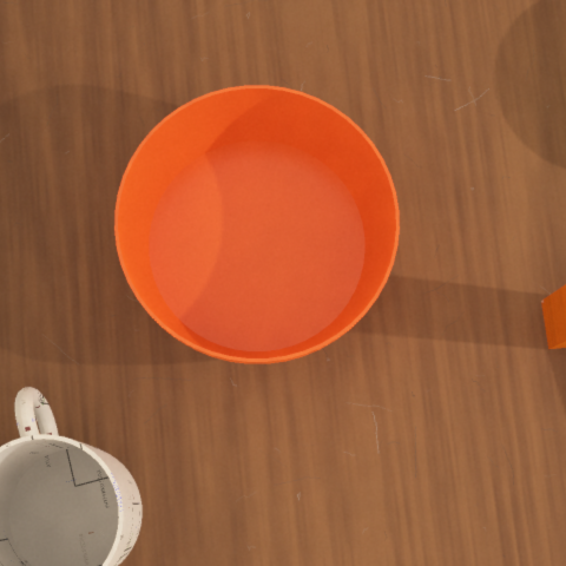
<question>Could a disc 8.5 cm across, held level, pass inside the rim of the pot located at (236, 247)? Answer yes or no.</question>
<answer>yes</answer>
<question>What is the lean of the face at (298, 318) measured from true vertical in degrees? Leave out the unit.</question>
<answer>90</answer>
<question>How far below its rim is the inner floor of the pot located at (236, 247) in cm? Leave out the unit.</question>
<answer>6.2</answer>
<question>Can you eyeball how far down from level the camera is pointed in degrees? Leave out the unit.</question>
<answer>79</answer>
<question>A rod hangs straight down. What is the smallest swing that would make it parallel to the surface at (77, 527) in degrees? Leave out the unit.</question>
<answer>90</answer>
